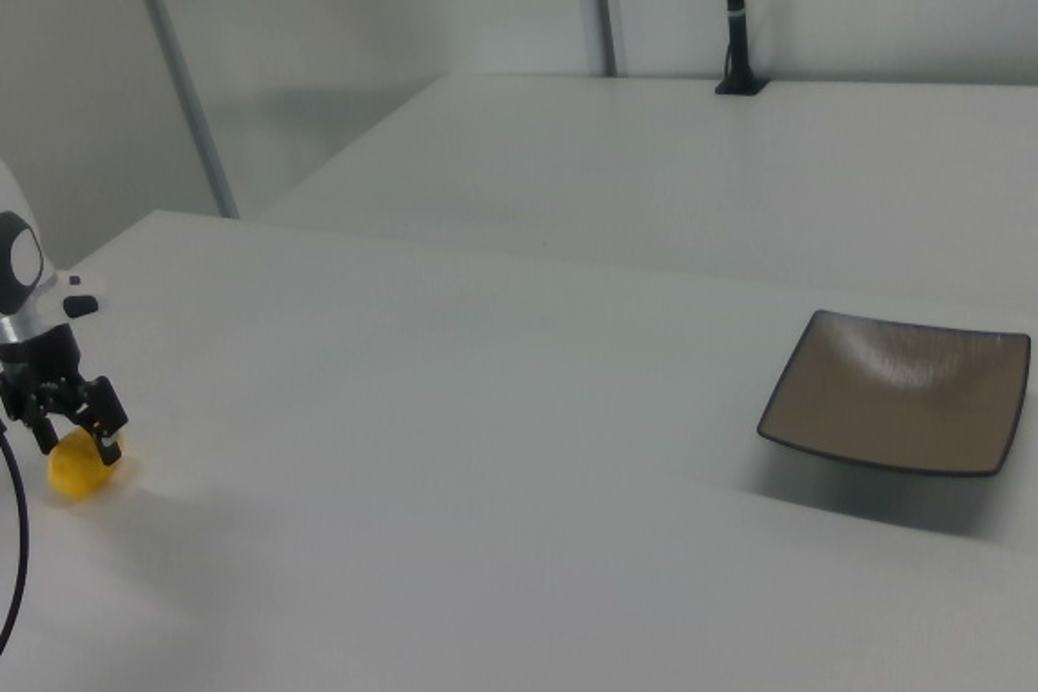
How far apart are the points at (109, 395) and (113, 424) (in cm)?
3.2
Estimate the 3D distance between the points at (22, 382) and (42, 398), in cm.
4.9
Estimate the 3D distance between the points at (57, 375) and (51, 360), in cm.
1.8
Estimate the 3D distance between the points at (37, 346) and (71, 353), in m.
0.041
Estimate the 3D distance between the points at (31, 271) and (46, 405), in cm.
20.9
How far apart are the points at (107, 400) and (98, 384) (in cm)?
2.1
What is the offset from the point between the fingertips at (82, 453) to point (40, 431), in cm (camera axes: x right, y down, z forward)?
-4.7, -2.4, 0.1
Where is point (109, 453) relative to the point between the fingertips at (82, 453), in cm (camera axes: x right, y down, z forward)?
4.3, -0.5, -3.5
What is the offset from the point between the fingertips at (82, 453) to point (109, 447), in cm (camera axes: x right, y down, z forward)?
4.4, -1.1, -3.9
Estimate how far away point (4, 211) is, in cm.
104.1
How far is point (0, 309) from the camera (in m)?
0.999
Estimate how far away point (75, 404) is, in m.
1.165
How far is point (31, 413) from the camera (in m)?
1.190
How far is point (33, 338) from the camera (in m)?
1.119
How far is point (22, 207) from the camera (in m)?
1.078
